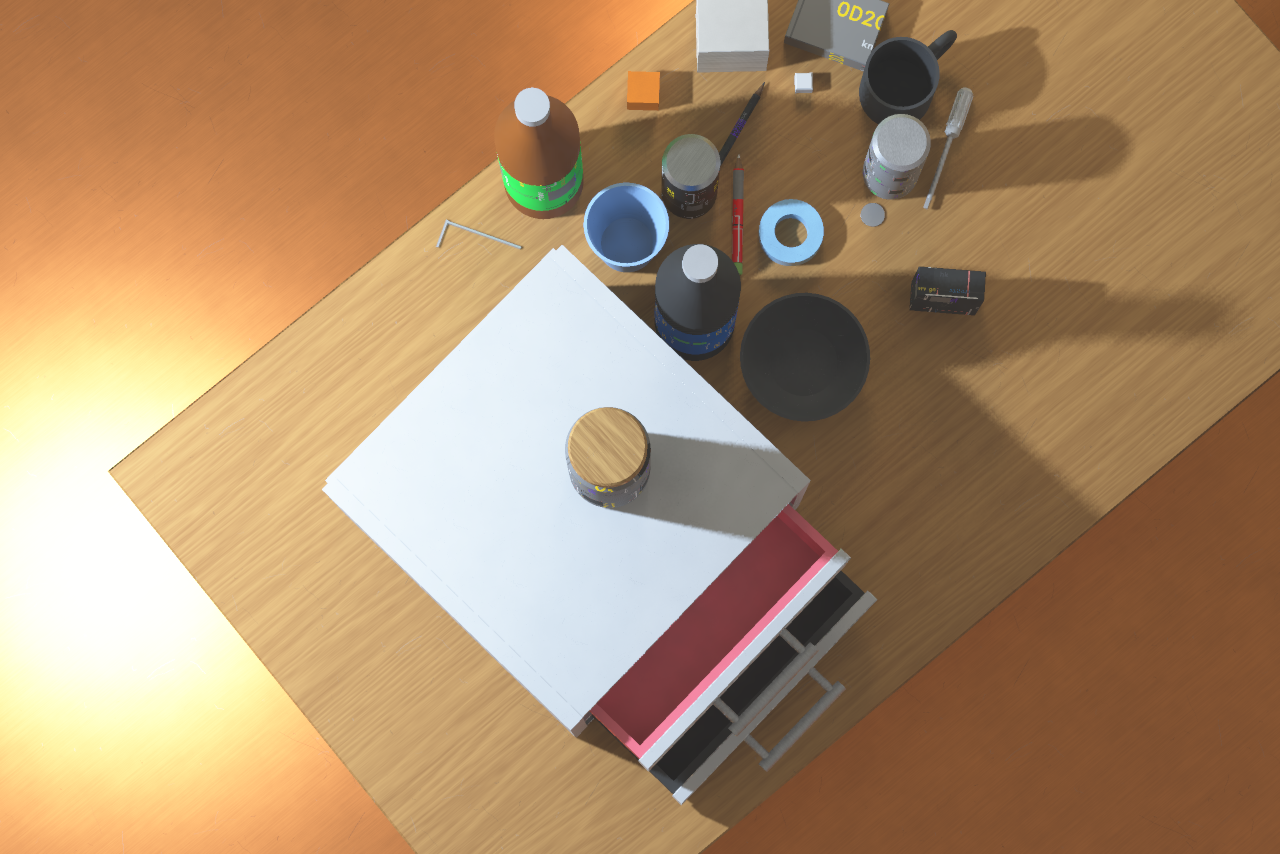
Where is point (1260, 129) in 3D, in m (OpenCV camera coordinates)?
(0.591, -0.283, 2.894)

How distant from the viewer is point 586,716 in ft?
8.887

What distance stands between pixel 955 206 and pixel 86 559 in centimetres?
125.6

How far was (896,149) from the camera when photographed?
275.5cm

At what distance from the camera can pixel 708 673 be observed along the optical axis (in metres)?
2.711

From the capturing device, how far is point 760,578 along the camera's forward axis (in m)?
2.722

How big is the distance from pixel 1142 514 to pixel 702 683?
1.117 meters

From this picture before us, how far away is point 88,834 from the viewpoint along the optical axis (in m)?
3.567

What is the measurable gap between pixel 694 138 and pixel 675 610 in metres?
0.442

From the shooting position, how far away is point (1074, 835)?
11.694 feet

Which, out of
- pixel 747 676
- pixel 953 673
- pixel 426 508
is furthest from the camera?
pixel 953 673

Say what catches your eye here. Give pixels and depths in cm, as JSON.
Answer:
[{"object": "pencil", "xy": [740, 124], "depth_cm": 288.8}, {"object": "box", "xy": [837, 29], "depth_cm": 288.0}]

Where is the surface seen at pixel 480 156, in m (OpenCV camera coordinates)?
(-0.193, -0.327, 3.674)

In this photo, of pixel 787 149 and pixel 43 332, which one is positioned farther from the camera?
pixel 43 332

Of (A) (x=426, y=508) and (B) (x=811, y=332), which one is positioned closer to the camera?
(A) (x=426, y=508)

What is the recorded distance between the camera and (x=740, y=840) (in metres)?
3.564

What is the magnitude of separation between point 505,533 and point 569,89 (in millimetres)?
1166

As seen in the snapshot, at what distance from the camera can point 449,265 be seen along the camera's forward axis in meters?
2.878
